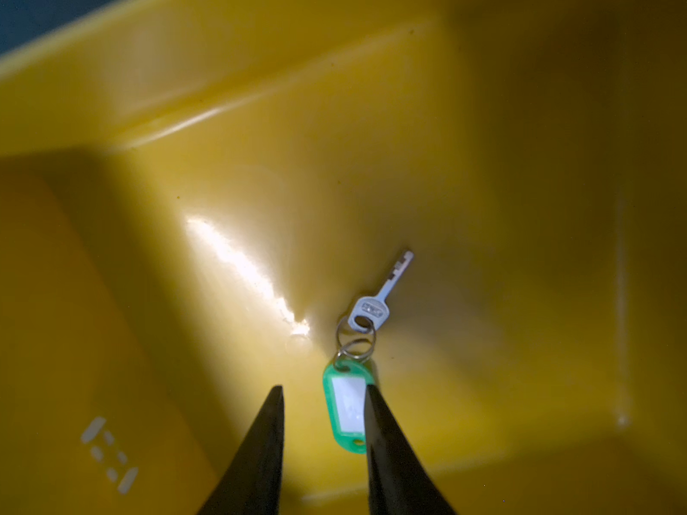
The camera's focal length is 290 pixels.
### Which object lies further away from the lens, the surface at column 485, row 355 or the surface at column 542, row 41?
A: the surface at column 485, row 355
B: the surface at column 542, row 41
A

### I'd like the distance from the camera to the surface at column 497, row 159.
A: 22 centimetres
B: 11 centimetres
B

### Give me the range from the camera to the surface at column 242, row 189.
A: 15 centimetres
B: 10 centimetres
B

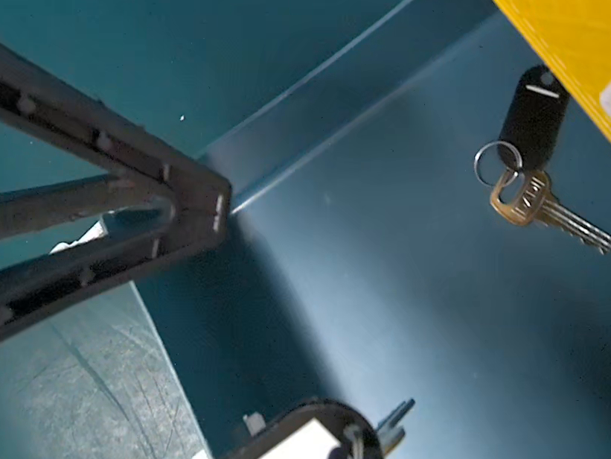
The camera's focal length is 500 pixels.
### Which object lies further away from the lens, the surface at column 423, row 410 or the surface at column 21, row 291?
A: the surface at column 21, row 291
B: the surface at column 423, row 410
B

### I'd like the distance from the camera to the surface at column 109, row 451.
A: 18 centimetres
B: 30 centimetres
B

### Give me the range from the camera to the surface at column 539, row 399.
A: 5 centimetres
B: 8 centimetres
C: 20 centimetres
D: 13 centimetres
C

